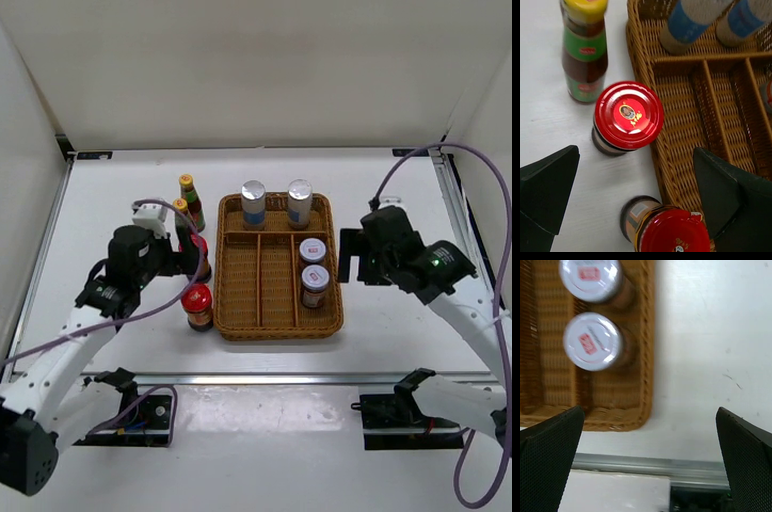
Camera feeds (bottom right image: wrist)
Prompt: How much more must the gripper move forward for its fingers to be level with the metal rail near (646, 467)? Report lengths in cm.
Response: 5.2

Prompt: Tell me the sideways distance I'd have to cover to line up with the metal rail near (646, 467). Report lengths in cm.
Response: left: 1.4

